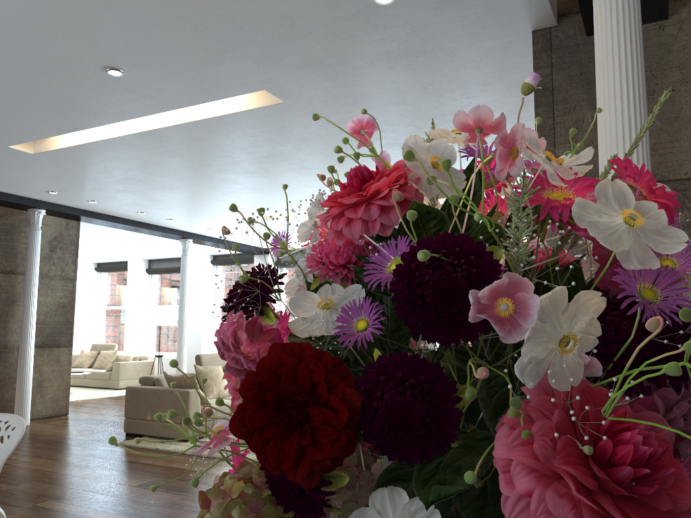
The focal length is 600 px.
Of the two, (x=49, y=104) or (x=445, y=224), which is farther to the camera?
(x=49, y=104)

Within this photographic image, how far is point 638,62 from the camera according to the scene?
205 cm

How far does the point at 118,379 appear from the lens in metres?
12.5

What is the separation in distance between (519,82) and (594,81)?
3.15 ft

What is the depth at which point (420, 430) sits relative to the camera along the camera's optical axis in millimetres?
379

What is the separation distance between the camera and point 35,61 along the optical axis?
3918mm

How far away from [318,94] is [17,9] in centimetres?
197

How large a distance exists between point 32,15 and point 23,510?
129 inches

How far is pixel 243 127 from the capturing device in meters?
5.16

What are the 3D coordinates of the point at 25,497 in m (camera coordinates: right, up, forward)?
(-2.41, -1.79, 4.50)

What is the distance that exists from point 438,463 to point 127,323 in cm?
1517

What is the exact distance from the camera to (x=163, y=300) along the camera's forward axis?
14574 millimetres

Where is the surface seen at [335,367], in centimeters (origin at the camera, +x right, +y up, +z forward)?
(-1, -8, 42)

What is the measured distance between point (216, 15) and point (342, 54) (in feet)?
2.77

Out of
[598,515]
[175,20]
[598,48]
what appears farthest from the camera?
[175,20]

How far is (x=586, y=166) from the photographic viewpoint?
0.55 metres

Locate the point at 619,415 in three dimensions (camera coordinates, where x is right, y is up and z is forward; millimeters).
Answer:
(170, -97, 372)

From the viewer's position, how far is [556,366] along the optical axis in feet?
1.20

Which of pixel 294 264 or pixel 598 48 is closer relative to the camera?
pixel 598 48

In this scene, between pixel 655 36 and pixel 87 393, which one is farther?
pixel 87 393

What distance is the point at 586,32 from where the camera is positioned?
328cm

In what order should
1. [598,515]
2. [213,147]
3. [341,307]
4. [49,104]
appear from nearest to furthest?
[598,515] → [341,307] → [49,104] → [213,147]

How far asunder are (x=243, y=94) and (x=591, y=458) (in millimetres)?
4739
